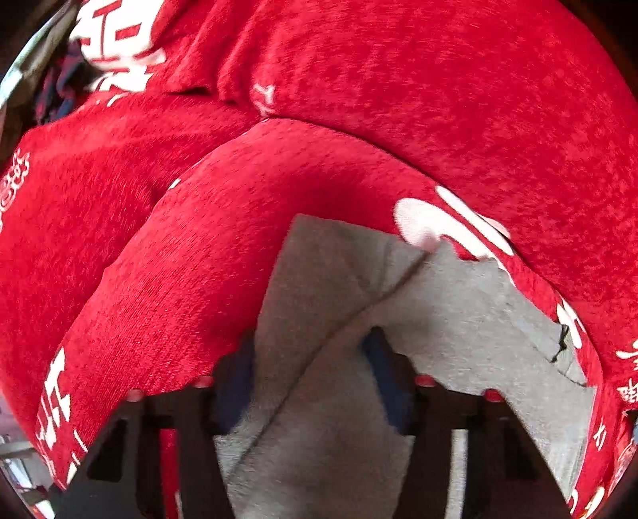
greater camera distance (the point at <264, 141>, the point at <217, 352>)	The point at <264, 141>
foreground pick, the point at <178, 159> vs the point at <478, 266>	The point at <478, 266>
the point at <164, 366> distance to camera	102 mm
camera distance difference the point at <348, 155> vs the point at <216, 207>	25 mm
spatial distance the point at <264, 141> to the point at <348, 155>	69 mm
